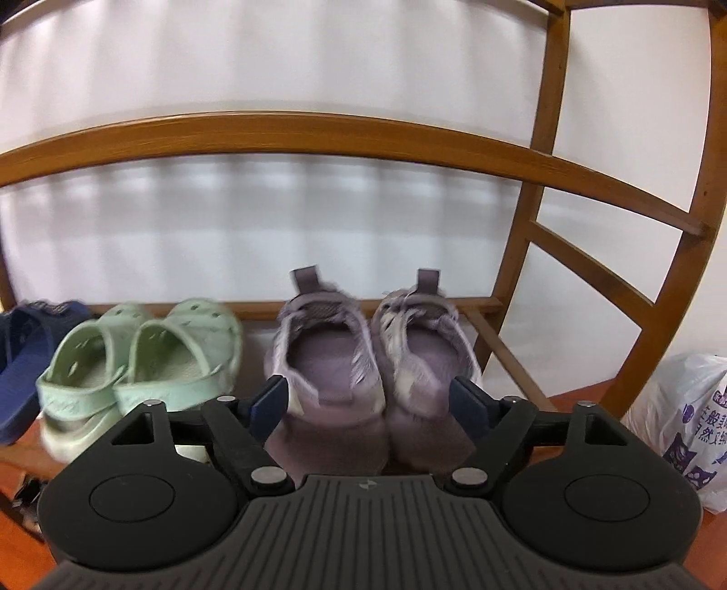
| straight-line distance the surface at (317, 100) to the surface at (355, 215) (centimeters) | 12.4 |
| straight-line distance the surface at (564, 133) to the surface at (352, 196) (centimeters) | 27.5 |
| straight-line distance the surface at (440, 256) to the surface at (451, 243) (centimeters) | 2.1 |
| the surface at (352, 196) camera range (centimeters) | 33.1 |
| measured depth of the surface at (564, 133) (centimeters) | 33.5 |
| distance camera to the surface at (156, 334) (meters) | 0.210 |
